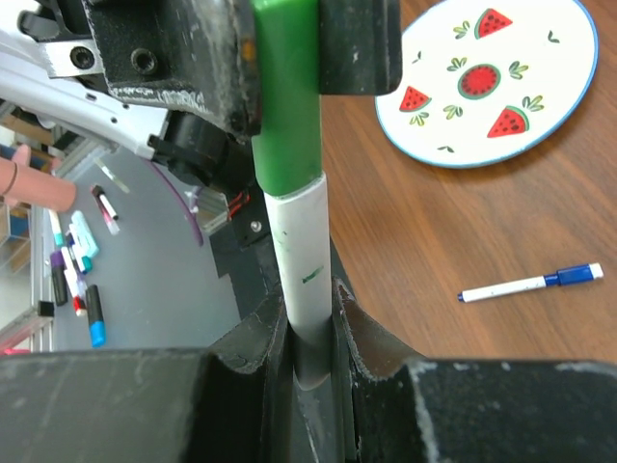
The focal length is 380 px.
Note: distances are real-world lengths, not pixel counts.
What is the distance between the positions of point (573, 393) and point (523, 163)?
37.2 cm

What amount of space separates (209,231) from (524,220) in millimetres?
389

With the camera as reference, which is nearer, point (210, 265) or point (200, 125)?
point (200, 125)

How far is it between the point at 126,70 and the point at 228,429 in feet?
0.293

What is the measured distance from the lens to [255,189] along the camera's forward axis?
49.5cm

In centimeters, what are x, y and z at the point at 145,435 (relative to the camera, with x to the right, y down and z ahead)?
(-1.4, 1.6, 3.0)

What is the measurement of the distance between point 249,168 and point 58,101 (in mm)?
208

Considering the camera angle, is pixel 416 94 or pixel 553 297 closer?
pixel 553 297

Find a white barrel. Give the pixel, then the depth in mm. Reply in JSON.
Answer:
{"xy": [301, 260], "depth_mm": 89}

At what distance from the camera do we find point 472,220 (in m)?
0.363

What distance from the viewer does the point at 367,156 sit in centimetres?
44.0

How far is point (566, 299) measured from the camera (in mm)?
309

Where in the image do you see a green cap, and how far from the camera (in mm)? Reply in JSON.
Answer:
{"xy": [285, 106], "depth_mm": 59}

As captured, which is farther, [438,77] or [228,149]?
[228,149]

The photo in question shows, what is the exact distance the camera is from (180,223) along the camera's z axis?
0.568 metres

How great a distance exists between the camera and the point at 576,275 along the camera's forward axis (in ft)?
0.980

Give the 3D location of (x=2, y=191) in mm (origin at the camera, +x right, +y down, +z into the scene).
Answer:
(-553, -81, 660)

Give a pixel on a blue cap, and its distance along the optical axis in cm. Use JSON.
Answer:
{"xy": [576, 275], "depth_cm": 29.9}

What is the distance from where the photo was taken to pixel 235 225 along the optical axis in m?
0.502

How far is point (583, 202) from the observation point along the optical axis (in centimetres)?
31.9
